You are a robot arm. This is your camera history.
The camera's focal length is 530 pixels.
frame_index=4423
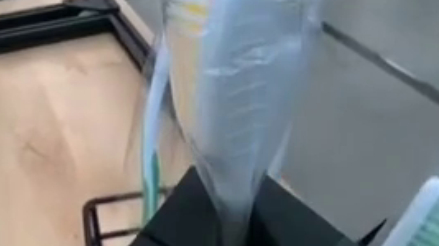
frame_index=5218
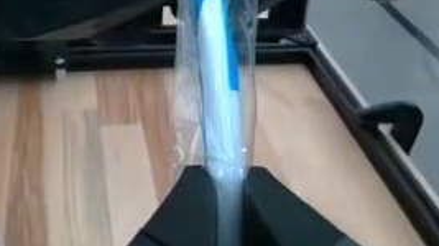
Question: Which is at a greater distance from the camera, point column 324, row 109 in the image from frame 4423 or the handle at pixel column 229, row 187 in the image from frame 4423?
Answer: point column 324, row 109 in the image from frame 4423

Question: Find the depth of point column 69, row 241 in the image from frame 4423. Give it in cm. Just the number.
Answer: 35.5

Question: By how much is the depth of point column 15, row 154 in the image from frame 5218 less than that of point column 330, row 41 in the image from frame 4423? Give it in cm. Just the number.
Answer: 200.6

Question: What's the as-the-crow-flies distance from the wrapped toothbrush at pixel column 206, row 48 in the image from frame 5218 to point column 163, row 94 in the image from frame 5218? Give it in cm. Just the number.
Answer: 50.9

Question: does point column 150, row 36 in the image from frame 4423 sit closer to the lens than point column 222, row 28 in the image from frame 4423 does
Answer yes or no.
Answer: No.

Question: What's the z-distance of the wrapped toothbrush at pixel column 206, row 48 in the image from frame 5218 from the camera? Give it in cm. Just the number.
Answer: 10.5

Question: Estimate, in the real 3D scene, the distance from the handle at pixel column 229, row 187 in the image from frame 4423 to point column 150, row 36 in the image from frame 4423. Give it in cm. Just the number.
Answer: 52.3

